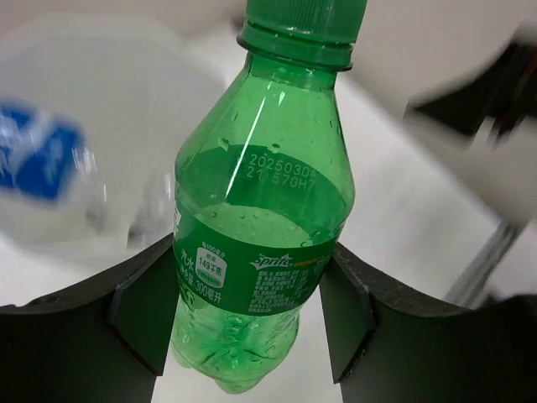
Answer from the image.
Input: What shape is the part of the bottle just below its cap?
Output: It is a narrow neck that widens into sloping, rounded shoulders.
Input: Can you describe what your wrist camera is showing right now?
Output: A translucent green plastic bottle with a green cap is between my two black gripper fingers, tilted over a pale surface. Behind it on the left is a blurry, whitish translucent object with something blue in front of it. A dark, out-of-focus shape is visible at the upper right.
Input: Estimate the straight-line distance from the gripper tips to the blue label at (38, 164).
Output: around 16.2 cm
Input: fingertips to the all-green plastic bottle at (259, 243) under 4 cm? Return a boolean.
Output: false
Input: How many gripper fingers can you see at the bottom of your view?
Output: Two fingers.
